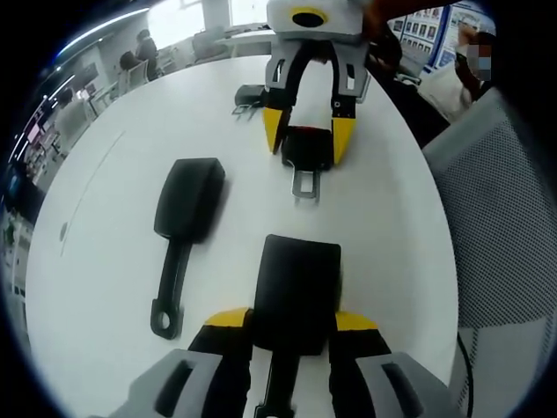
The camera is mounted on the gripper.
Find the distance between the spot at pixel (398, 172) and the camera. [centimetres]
18.4 cm
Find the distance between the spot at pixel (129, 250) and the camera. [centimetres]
14.8 cm
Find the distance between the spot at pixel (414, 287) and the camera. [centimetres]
11.9 cm
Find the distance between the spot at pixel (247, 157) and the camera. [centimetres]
19.9 cm
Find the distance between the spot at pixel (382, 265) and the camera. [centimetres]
13.2 cm
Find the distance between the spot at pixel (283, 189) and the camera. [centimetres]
17.4 cm
